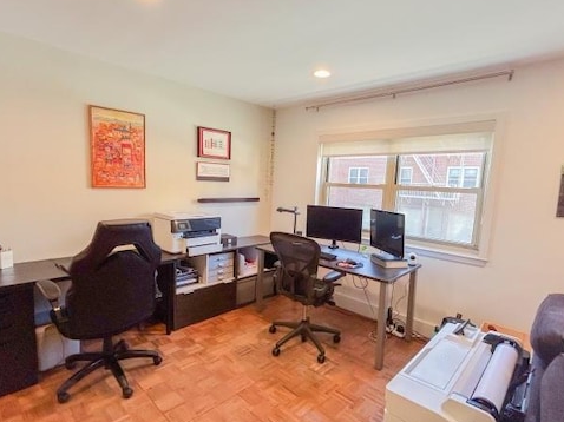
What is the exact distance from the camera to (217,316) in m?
3.23

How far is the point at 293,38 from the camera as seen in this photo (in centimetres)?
216

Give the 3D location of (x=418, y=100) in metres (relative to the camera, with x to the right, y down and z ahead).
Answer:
(1.25, -1.01, 2.98)

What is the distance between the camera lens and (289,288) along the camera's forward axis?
8.86ft

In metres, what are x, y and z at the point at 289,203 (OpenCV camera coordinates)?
(0.10, -0.09, 4.08)

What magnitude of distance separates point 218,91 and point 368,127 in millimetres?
1654

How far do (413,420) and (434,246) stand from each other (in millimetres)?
2219

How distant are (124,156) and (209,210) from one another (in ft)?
3.55

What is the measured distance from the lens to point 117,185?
9.40 ft

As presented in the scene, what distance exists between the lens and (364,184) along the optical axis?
11.4 ft

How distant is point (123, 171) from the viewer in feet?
9.48

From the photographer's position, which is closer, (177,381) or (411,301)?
(177,381)

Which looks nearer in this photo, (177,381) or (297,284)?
(177,381)

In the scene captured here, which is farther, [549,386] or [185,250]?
[185,250]

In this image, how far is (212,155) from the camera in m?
3.59

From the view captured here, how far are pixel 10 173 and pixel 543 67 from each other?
13.1ft

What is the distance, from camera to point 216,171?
365 centimetres

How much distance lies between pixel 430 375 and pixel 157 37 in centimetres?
251

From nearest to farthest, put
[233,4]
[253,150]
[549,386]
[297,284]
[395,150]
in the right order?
[549,386] → [233,4] → [297,284] → [395,150] → [253,150]

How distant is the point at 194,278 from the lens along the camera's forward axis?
3.08 m

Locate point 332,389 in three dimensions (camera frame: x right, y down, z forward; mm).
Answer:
(349, 1250, 2189)

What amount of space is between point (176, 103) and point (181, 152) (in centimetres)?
49

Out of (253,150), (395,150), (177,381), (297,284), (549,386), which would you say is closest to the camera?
(549,386)
